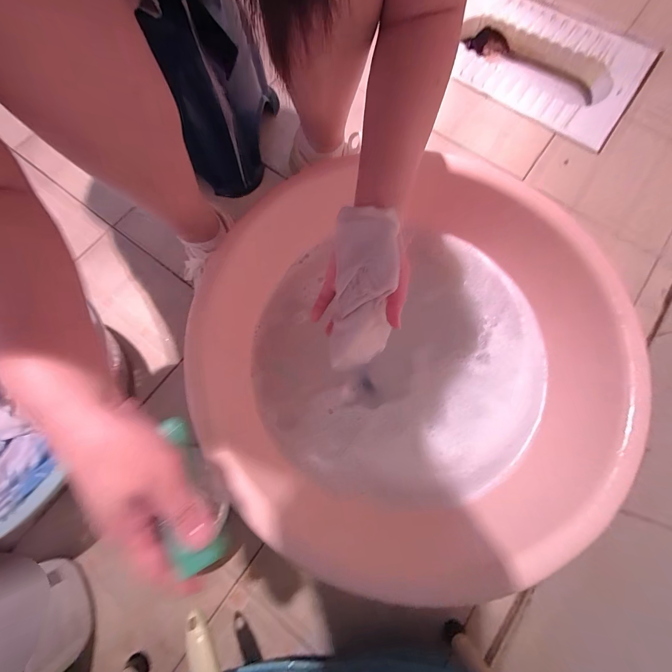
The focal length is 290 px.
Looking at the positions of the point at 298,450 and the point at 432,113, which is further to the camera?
the point at 298,450

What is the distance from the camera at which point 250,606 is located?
420 millimetres

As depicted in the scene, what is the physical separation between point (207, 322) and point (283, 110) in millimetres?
583

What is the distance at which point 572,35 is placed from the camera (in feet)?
2.356

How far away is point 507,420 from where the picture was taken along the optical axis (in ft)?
1.374

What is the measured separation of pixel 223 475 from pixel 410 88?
43.4cm

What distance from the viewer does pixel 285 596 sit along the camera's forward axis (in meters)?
0.426

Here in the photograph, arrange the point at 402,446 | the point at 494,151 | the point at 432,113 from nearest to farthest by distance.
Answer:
the point at 432,113 < the point at 402,446 < the point at 494,151

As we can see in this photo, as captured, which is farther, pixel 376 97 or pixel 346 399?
pixel 346 399

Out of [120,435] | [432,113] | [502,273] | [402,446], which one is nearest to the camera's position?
[120,435]

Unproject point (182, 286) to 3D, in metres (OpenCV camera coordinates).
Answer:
(-0.297, -0.095, 0.557)

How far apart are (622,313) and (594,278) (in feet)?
0.177

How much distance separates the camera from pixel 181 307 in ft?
1.789

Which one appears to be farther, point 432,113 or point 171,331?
point 171,331

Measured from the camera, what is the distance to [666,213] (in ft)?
1.960

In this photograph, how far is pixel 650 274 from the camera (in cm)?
55.9

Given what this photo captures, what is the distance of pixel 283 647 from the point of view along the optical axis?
16.05 inches

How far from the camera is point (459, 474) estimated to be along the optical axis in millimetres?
402

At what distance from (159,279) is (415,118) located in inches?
19.98

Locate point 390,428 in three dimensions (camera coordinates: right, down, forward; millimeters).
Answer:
(80, 135, 424)

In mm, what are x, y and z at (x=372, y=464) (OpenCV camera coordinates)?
(50, 179, 404)

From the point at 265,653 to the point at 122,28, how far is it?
692mm

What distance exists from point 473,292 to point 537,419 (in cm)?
21.2
